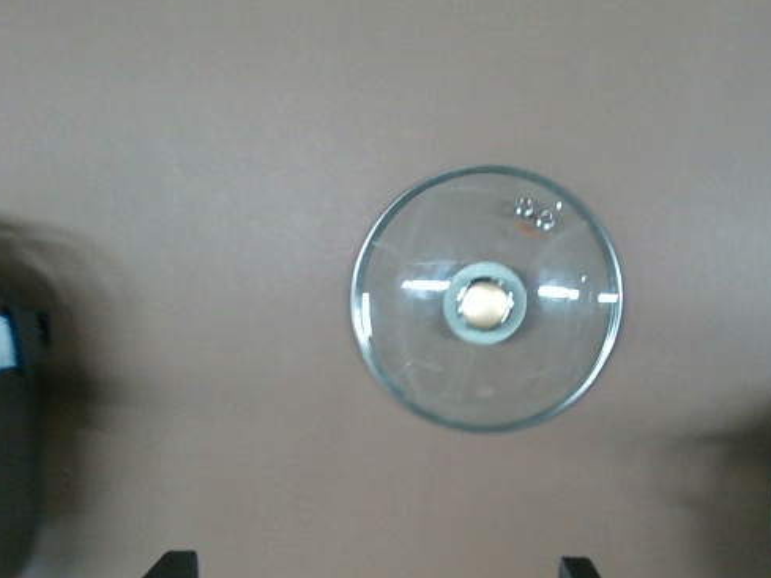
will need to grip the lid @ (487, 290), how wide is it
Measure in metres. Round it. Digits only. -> 0.24
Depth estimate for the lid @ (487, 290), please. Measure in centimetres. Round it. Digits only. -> 54
